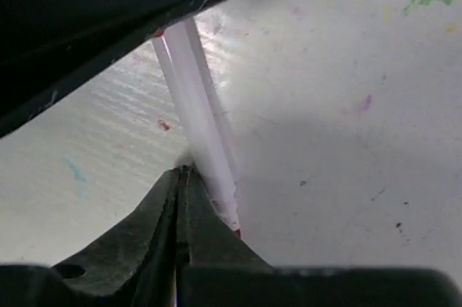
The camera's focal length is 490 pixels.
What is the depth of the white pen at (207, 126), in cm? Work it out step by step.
True size ≈ 1.2 cm
Edge pixels: (186, 133), (226, 120)
Size in the image = √((226 − 186)² + (133 − 120)²) = 42 px
Depth = focal length × true size ÷ size in the image = 490 × 1.2 ÷ 42 = 14.0 cm
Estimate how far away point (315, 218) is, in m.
0.145
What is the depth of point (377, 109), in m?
0.129
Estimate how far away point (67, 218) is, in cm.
16.9
